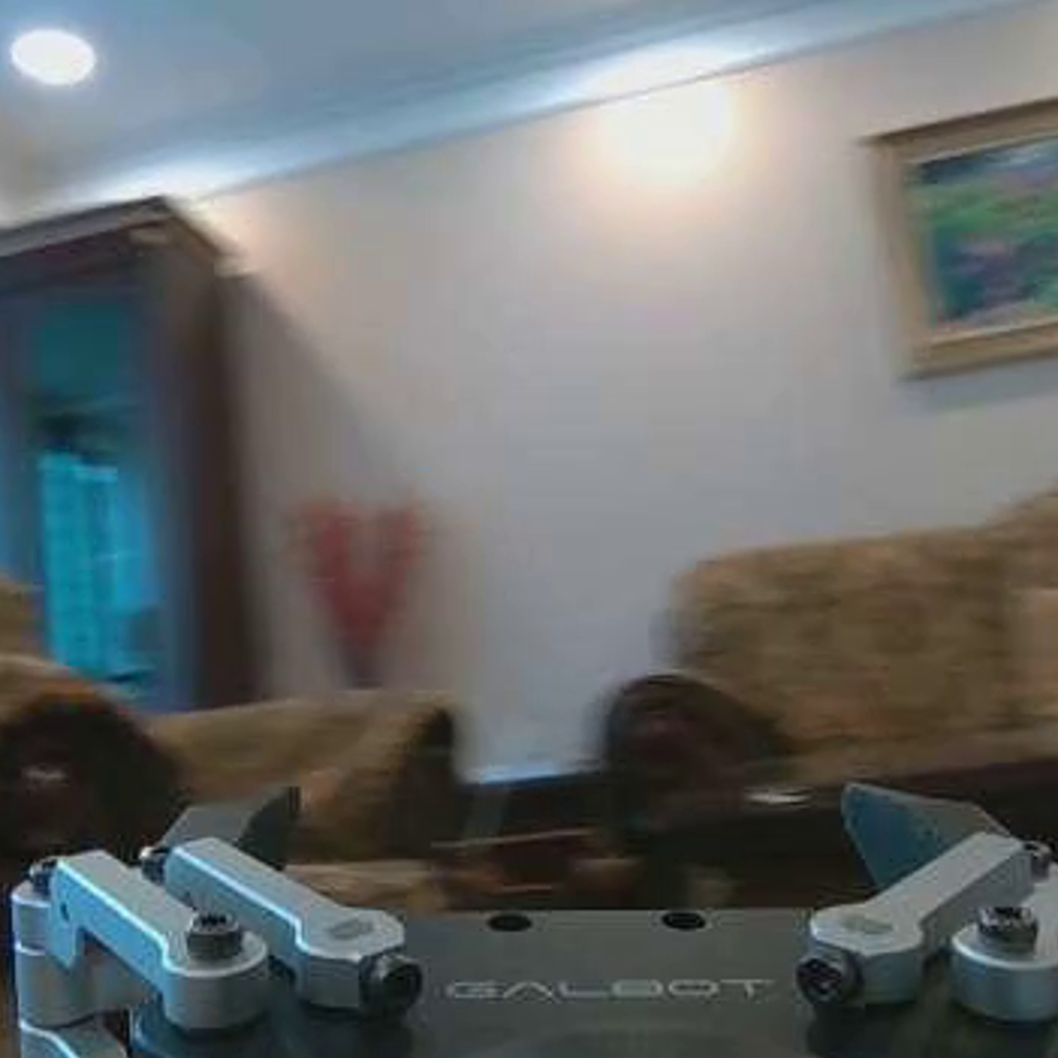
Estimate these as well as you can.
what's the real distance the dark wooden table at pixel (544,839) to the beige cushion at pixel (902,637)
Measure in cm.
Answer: 96.0
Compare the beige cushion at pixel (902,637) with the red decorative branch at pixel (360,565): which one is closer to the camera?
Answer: beige cushion
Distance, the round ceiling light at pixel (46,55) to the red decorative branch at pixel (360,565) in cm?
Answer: 163.9
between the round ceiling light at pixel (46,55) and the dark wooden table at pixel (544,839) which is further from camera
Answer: round ceiling light
